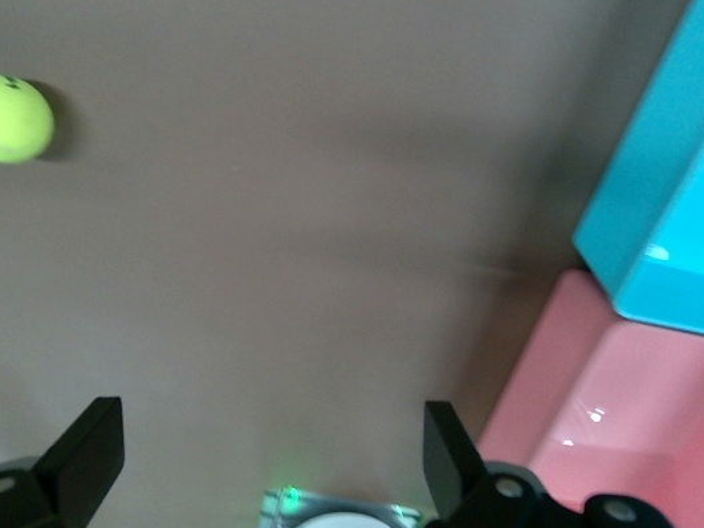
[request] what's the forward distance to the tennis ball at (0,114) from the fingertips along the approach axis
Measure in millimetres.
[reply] 220 mm
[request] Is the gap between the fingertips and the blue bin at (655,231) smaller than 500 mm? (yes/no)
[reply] yes
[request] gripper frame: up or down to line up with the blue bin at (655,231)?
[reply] up
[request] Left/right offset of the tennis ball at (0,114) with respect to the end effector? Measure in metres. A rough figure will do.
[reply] left by 0.21 m
